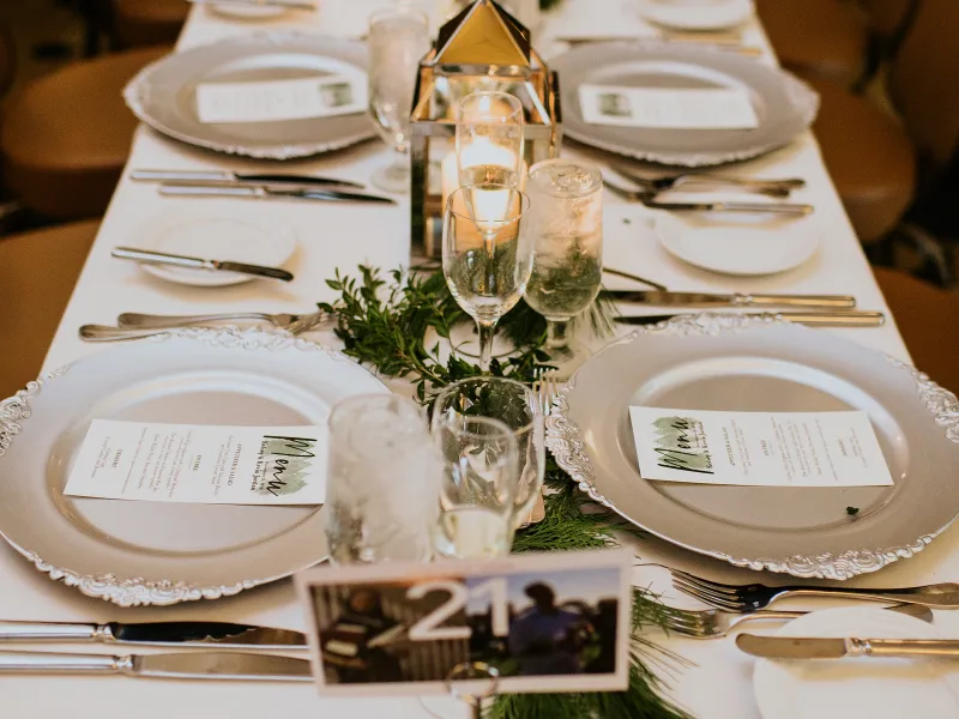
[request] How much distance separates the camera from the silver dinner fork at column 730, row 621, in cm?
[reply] Approx. 111.5 cm.
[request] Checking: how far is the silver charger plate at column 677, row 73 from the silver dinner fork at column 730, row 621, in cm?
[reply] Approx. 92.1 cm.
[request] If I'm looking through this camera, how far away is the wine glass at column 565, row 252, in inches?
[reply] Approx. 50.6 in.
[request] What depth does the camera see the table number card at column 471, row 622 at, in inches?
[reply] Approx. 38.1 in.
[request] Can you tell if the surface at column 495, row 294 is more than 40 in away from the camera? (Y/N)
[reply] Y.
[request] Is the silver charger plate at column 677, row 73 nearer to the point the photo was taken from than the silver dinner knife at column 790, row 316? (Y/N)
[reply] N.
